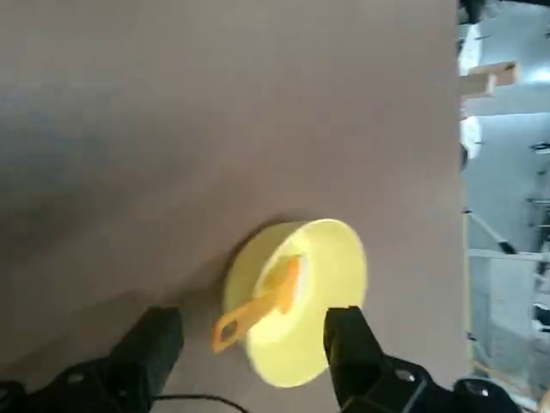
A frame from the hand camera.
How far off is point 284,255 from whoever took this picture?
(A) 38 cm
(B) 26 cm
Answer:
(B) 26 cm
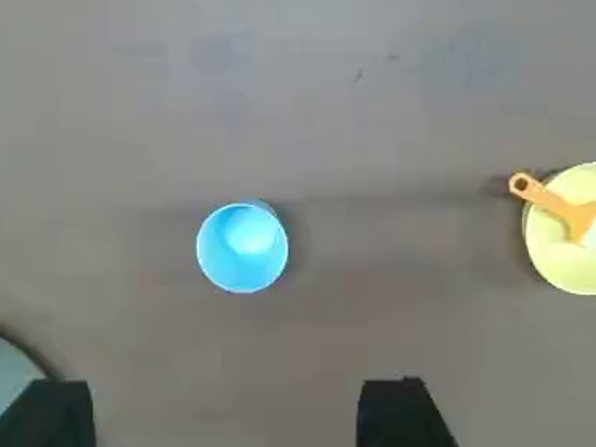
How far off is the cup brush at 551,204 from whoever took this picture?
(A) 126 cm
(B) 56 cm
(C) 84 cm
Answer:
(B) 56 cm
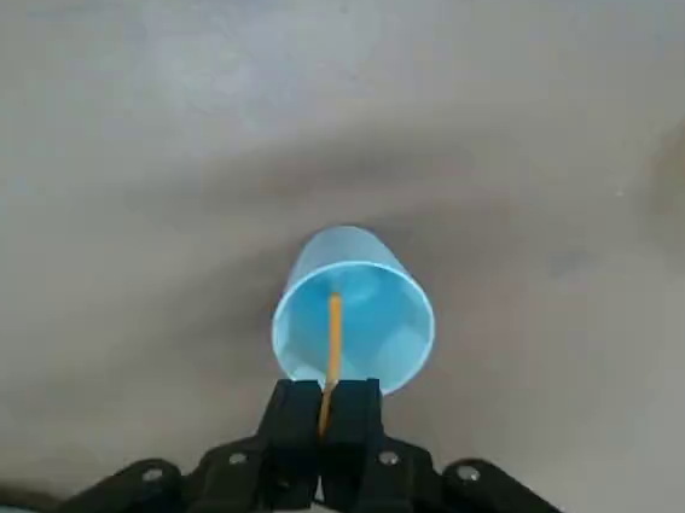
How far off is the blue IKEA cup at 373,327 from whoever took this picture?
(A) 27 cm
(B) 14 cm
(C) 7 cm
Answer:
(A) 27 cm
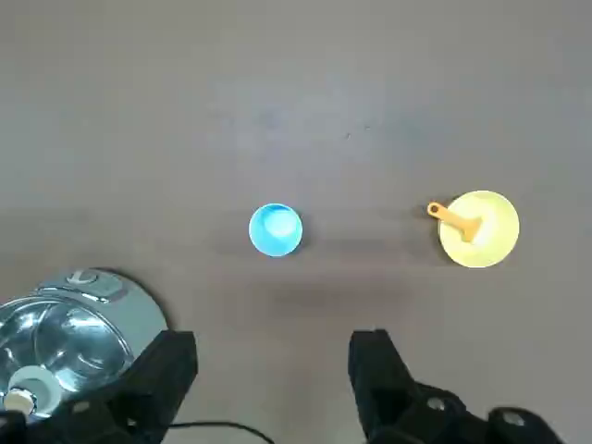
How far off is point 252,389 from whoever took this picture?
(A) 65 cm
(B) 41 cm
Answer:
(A) 65 cm
